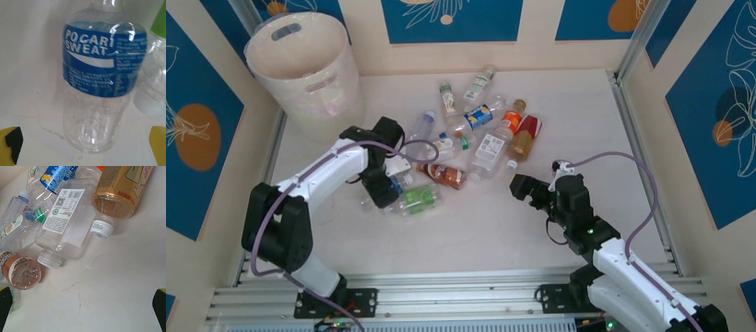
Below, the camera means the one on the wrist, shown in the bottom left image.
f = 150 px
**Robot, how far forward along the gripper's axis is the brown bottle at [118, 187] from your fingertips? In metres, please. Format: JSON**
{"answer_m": 0.131}

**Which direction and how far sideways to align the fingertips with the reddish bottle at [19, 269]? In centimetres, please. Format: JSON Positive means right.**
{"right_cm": -10.5}

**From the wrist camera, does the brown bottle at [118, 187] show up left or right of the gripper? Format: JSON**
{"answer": "right"}

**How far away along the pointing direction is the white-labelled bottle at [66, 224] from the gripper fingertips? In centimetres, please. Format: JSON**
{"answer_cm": 14.9}

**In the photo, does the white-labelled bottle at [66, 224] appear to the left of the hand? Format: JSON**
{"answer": true}

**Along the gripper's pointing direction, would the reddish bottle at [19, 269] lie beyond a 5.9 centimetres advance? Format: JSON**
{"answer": true}

